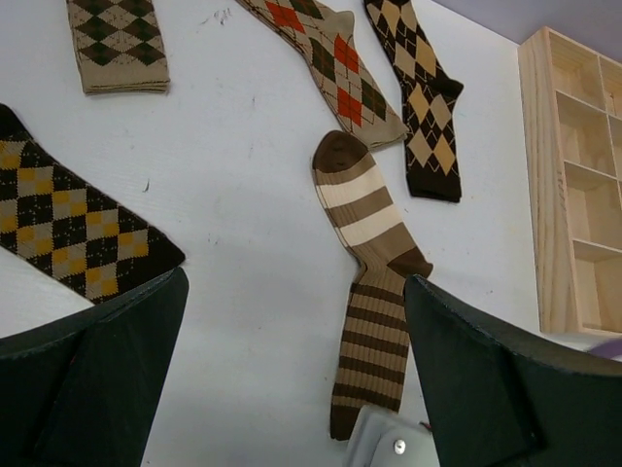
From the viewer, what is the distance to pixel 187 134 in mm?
367

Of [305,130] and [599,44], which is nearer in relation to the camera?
[305,130]

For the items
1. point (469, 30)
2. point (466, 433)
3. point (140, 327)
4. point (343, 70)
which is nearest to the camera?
point (466, 433)

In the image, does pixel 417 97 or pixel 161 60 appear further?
pixel 417 97

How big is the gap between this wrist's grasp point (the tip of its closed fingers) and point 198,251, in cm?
21.7

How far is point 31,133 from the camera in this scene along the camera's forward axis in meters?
0.316

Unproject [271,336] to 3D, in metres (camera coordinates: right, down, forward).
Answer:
(-0.035, 0.092, 0.351)

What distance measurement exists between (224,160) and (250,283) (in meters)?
0.124

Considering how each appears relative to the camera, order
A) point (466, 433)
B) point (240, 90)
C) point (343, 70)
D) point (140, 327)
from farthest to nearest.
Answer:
point (343, 70) → point (240, 90) → point (140, 327) → point (466, 433)

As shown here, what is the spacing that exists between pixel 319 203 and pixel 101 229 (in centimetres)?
20.5

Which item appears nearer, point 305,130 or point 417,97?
point 305,130

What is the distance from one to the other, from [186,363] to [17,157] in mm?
214

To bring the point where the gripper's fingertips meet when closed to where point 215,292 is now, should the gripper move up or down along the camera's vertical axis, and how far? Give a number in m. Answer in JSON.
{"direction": "down", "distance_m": 0.033}

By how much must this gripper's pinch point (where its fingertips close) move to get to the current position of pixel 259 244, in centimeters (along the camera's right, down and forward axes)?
(-4.2, -0.9, 21.8)

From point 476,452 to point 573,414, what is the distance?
0.039 m

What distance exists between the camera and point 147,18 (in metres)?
0.370

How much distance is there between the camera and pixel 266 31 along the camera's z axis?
429 millimetres

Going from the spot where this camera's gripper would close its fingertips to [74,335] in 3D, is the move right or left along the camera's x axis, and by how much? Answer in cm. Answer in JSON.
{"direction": "left", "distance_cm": 4.6}

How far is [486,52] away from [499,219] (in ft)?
0.871

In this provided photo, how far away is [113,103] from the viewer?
0.348 metres

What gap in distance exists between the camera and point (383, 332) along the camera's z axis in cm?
38.5

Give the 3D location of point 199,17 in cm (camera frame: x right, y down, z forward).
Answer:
(-11.7, -23.3, 40.2)

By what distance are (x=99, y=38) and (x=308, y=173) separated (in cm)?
23.3

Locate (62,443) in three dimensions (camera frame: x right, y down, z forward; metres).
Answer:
(-0.051, 0.043, 0.078)

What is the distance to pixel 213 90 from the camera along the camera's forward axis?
0.388 metres

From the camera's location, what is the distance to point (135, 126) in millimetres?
350

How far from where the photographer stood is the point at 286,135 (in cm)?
40.6
